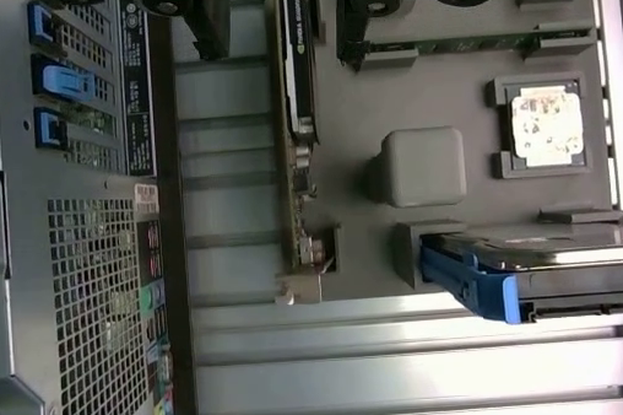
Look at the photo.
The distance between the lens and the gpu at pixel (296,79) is 24.5 cm.
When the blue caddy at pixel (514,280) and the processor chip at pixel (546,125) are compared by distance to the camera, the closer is the blue caddy.
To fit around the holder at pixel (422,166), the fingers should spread 2.9 cm.
